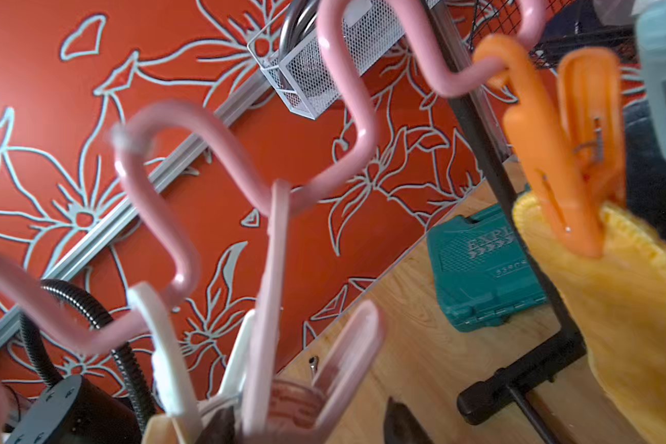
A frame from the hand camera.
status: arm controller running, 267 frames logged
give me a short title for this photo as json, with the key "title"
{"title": "clothespins and a wavy rail by a floral wall"}
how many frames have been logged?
267 frames have been logged.
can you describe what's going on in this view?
it's a tilted close-up past a wavy pink rail with clothespins near it, one of them holding a piece of fabric. behind that there's a wooden surface with a hard case and a black metal stand, against a wall covered in a floral line pattern. a white mesh basket hangs from a metal rail up on the wall.
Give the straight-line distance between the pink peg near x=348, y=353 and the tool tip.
2.1 centimeters
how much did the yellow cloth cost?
i can't tell what the cloth cost just from a photo.
